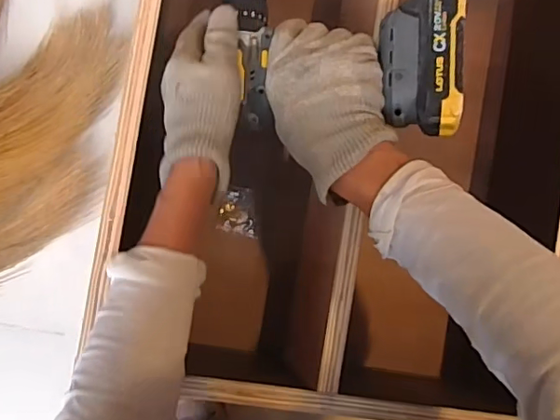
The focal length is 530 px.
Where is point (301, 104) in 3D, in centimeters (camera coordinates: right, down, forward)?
(1.6, -8.3, 42.1)

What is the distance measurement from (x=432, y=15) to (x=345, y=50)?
69mm

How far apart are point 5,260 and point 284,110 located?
0.344 m

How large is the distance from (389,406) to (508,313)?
0.202m

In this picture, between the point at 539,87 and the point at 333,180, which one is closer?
the point at 333,180

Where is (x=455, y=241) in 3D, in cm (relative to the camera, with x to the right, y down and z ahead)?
(10.9, 2.0, 34.1)

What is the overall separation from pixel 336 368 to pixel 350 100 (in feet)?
0.764

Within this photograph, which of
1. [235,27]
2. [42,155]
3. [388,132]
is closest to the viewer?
[388,132]

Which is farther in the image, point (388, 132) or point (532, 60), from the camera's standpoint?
point (532, 60)

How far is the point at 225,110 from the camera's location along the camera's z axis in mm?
431

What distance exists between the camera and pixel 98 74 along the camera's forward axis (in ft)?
1.816

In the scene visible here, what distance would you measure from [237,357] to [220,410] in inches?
3.30

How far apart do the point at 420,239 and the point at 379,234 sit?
31mm

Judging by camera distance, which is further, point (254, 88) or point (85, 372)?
point (254, 88)

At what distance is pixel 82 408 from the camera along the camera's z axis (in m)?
0.344

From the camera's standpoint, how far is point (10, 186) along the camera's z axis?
0.521m

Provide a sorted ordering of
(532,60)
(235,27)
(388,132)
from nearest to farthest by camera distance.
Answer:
(388,132) < (235,27) < (532,60)

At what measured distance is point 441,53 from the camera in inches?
16.04

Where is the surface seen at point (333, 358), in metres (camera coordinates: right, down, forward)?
(0.046, 0.132, 0.472)

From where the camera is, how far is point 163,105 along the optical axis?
1.522 feet

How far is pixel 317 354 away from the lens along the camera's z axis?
474 millimetres

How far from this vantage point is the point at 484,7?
631 mm

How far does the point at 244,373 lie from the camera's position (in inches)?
24.88
